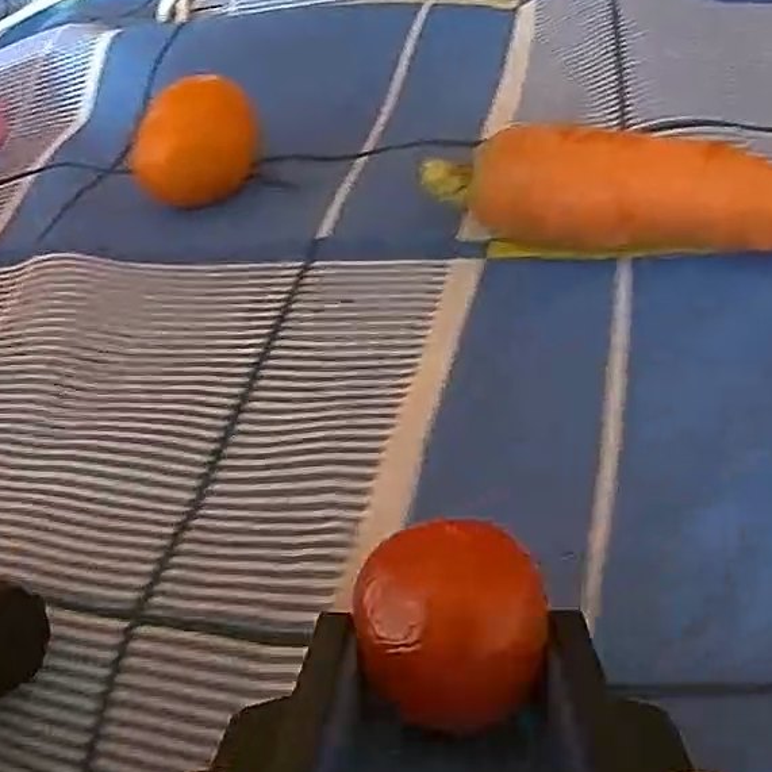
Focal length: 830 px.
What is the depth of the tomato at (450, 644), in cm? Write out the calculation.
True size ~ 3.0 cm
Opposite edges: (450, 519), (450, 734)
Apparent size = 734 - 519 = 215 px
Distance from the camera = focal length * true size / apparent size = 830 * 3.0 / 215 = 11.6 cm
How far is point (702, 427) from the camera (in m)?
0.152
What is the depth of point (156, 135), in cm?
22.3
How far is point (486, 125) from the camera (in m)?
0.239
